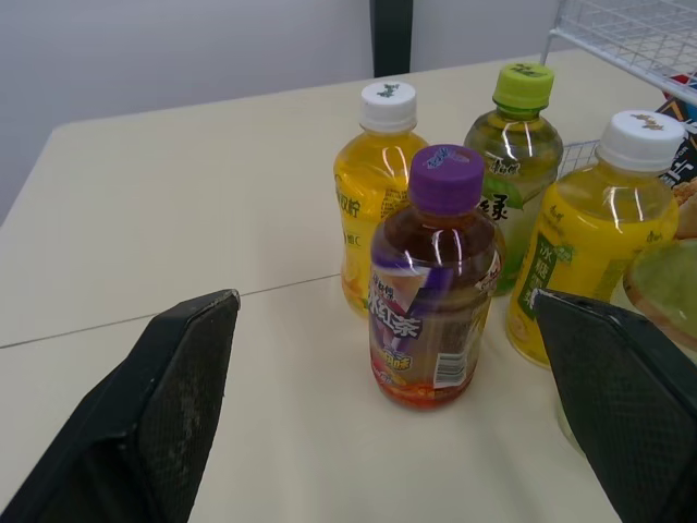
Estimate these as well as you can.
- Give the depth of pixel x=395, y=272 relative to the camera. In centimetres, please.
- The depth is 18.8 centimetres.
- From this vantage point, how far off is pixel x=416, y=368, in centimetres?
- Somewhere near 22.5 centimetres.
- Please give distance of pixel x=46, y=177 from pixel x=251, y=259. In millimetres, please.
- roughly 308 millimetres
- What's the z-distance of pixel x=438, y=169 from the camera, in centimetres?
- 17.1 centimetres from the camera.
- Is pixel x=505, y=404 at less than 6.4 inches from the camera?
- No.
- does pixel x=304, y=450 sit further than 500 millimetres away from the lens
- No.
